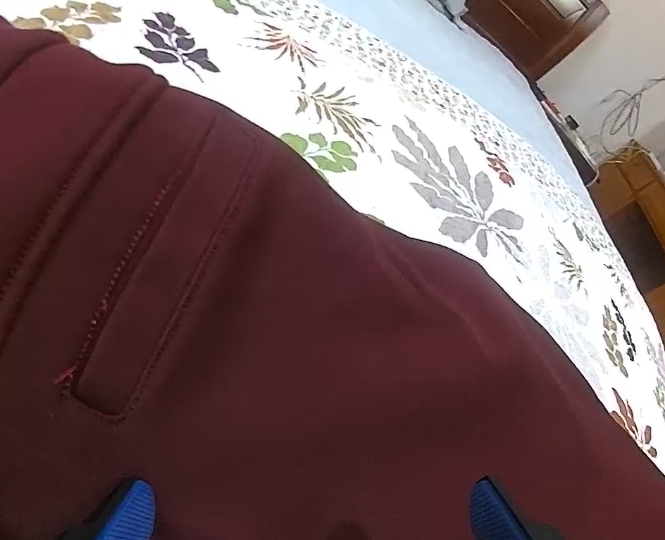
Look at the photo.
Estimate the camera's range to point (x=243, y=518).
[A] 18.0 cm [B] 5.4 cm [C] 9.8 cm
[C]
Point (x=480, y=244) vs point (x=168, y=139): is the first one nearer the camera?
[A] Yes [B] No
[B]
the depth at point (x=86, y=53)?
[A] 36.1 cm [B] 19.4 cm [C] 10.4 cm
[C]
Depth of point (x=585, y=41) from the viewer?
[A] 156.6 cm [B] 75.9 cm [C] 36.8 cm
[A]
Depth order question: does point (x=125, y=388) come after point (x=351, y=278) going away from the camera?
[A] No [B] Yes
[A]
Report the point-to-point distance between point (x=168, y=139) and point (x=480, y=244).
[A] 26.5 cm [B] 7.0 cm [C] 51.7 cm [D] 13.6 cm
[A]
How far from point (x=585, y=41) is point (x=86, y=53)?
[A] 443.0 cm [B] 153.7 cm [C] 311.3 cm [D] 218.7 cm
[D]
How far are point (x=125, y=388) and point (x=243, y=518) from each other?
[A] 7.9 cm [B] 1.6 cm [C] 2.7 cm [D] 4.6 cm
[D]
